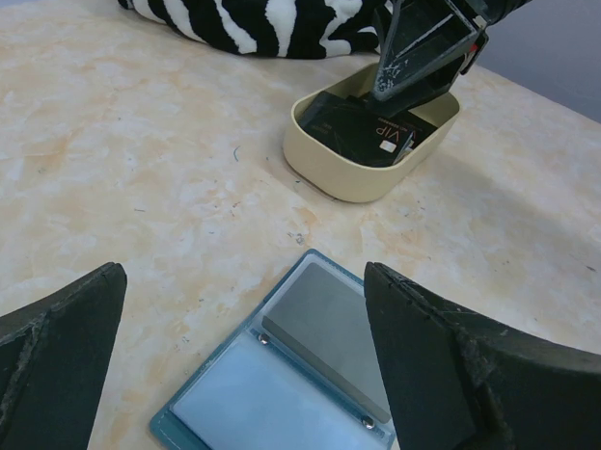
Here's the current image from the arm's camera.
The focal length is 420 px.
What's the lateral misalignment of the tan tray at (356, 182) relative to the jaws?
[1] right 0.087 metres
[2] left 0.087 metres
1
remaining end effector advance to the tan tray?
[1] 0.145 metres
[2] 0.236 metres
[3] 0.384 metres
1
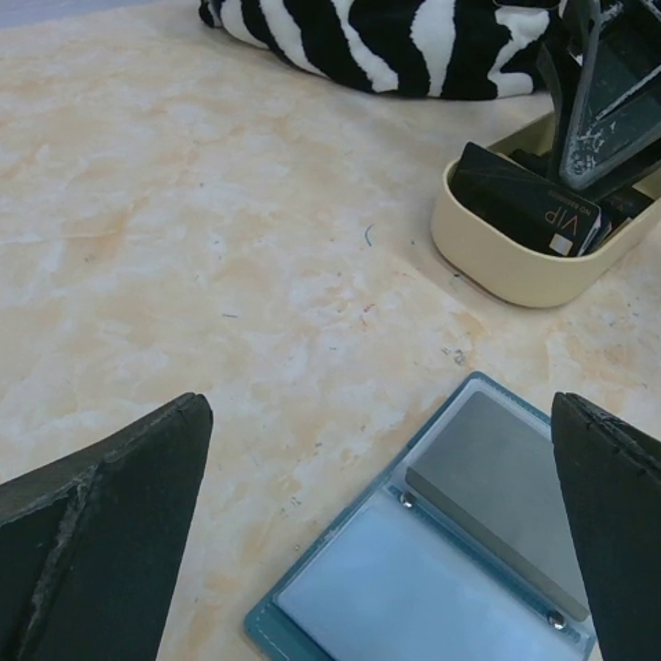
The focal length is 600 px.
What's the lateral misalignment of the tan tray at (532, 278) relative to the jaws?
[1] left 0.083 metres
[2] right 0.083 metres
2
remaining end effector advance to the tan tray?
[1] 0.100 metres
[2] 0.069 metres
[3] 0.145 metres
3
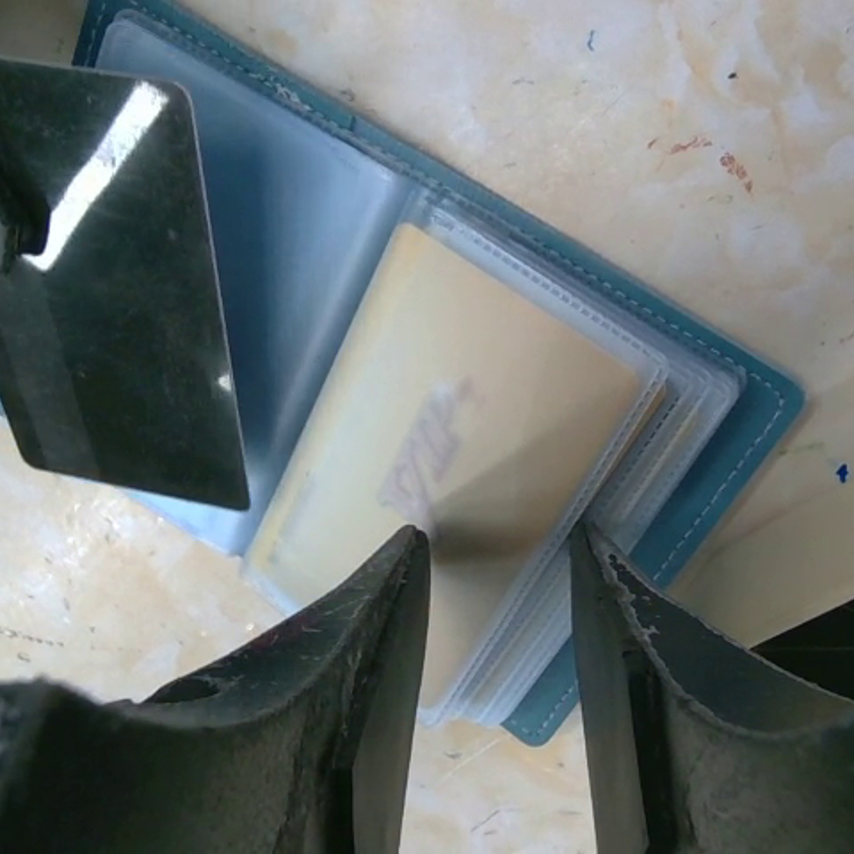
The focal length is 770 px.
What's the lateral misalignment of the card holder at (322, 221) relative to the jaws?
[1] left 0.034 metres
[2] right 0.034 metres
1
remaining end effector advance to the card holder at (322, 221)?
[1] 0.045 metres
[2] 0.027 metres
1
